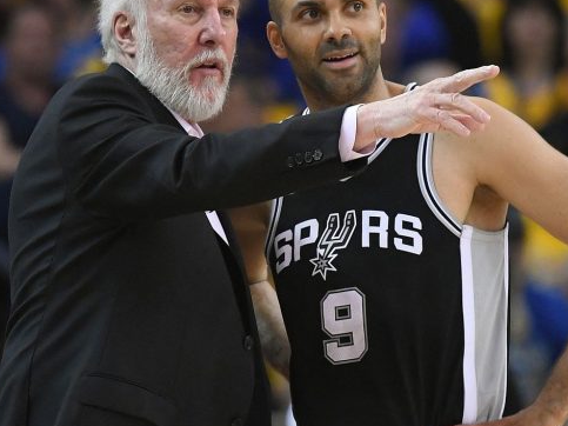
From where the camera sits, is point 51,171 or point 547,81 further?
point 547,81

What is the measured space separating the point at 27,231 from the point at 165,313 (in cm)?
51

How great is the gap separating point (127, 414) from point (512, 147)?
1377mm

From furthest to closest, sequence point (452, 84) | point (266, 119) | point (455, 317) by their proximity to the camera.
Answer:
point (266, 119) → point (455, 317) → point (452, 84)

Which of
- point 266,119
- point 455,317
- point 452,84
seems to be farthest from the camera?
point 266,119

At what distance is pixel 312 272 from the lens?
836cm

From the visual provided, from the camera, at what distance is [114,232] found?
296 inches

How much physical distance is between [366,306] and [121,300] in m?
0.96

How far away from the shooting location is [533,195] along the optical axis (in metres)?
8.09

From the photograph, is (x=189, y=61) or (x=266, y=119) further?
(x=266, y=119)

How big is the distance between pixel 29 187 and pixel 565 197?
1409 mm

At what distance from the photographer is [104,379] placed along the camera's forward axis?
24.0ft

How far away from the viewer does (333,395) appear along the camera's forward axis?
833 centimetres

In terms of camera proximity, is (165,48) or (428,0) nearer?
(165,48)

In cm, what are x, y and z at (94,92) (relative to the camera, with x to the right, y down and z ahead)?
(-46, -29, 758)

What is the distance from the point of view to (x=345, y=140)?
6984 millimetres

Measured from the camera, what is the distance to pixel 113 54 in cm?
823

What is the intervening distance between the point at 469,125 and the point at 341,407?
156cm

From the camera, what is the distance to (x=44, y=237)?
7.66 m

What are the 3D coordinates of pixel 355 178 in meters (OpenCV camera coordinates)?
(0.19, -0.09, 8.41)

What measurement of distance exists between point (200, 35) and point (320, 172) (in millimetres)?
1029

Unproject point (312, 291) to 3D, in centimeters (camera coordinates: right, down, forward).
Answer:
(8, 21, 837)

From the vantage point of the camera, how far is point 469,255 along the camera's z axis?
8.21 m
